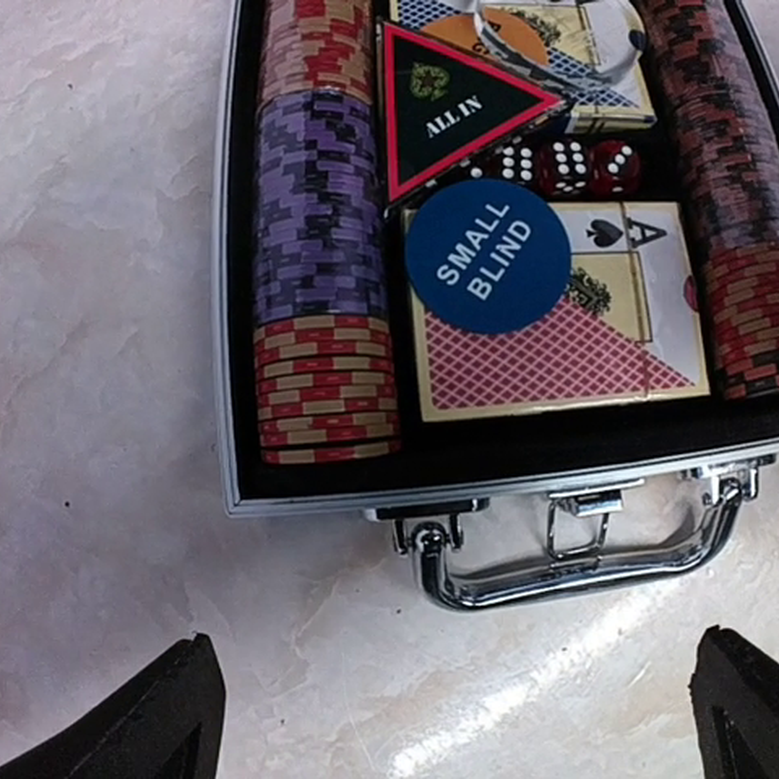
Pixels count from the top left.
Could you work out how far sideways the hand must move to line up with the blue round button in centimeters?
right: 1.1 cm
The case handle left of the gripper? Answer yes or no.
no
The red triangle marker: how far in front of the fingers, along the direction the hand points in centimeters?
approx. 11.8 cm
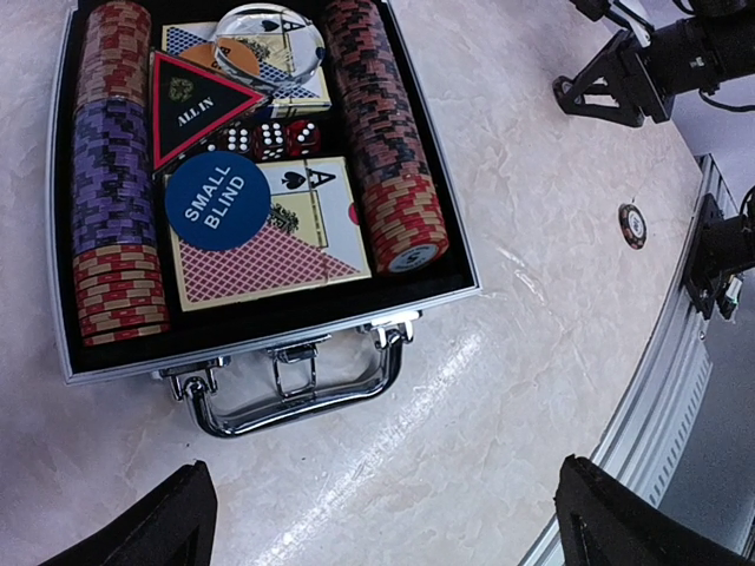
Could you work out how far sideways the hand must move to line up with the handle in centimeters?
left: 4.3 cm
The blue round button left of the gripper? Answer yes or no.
yes
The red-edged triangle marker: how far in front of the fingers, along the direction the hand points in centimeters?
approx. 12.6 cm
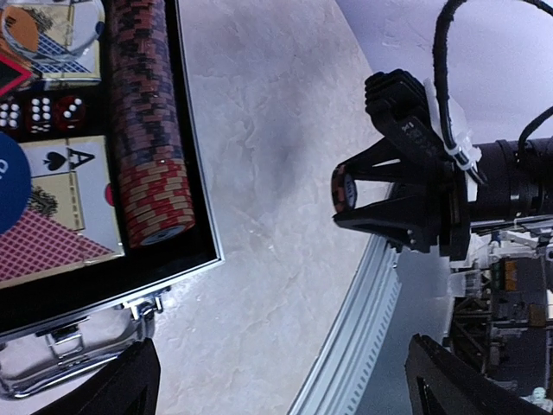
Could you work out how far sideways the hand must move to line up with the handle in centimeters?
left: 11.0 cm
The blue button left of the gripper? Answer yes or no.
yes
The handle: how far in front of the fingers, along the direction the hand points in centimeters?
approx. 1.5 cm
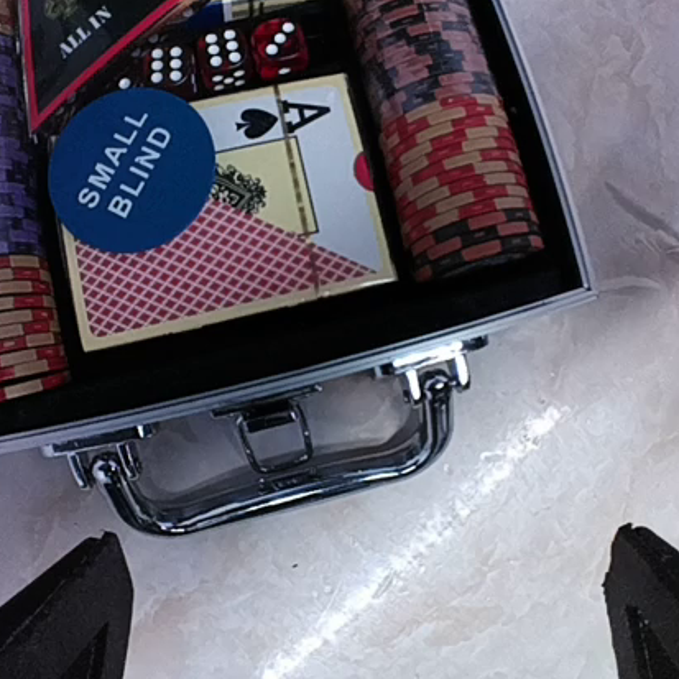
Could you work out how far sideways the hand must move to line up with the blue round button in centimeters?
left: 6.3 cm
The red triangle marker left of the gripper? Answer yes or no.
yes
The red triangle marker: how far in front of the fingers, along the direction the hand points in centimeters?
approx. 10.1 cm
